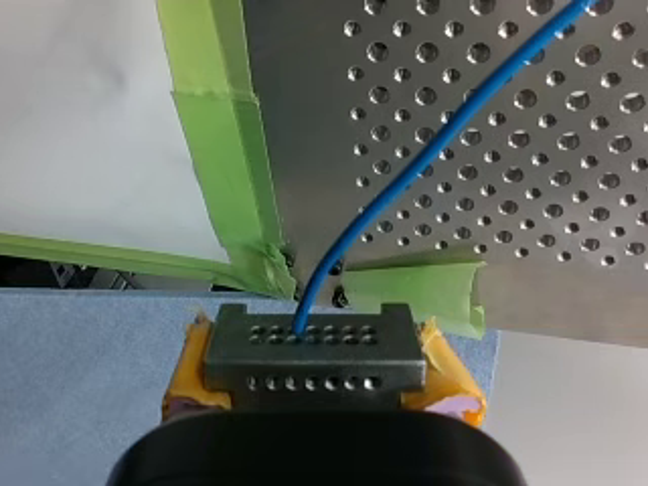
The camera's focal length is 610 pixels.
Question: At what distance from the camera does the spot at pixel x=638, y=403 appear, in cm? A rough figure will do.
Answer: 57 centimetres.

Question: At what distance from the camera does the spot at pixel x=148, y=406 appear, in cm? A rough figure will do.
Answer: 48 centimetres.

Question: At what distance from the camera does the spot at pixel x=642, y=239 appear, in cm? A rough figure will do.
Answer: 30 centimetres.

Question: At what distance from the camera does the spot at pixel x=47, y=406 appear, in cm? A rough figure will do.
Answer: 49 centimetres.

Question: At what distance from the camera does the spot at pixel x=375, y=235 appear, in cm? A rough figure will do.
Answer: 34 centimetres.

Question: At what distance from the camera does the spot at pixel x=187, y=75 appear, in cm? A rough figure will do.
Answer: 29 centimetres.

